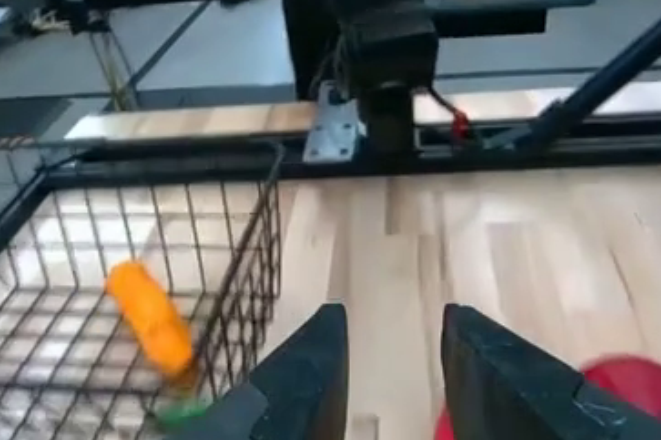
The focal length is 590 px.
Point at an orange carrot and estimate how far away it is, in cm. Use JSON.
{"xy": [150, 315], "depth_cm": 41.5}
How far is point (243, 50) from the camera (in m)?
3.23
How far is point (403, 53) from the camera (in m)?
0.51
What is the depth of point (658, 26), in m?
0.49
